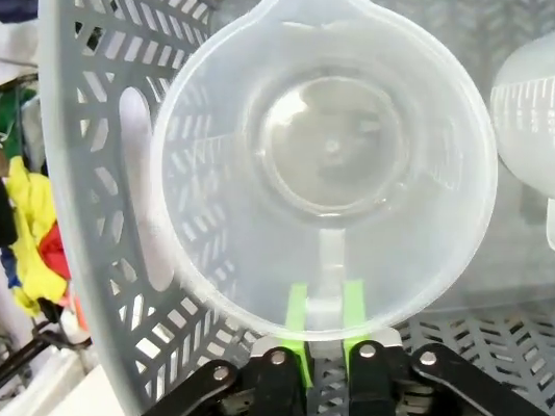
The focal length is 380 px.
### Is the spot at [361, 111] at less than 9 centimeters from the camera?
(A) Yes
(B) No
(B) No

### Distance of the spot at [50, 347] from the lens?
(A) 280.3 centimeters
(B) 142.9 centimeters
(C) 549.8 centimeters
(B) 142.9 centimeters

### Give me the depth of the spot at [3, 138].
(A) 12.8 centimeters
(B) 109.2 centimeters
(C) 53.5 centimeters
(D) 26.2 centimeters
(B) 109.2 centimeters

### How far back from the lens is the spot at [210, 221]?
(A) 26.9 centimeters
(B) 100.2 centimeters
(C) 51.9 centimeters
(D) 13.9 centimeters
(D) 13.9 centimeters

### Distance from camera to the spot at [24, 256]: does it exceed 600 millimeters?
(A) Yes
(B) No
(A) Yes

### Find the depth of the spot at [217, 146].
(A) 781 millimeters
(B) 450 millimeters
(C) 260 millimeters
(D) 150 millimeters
(D) 150 millimeters

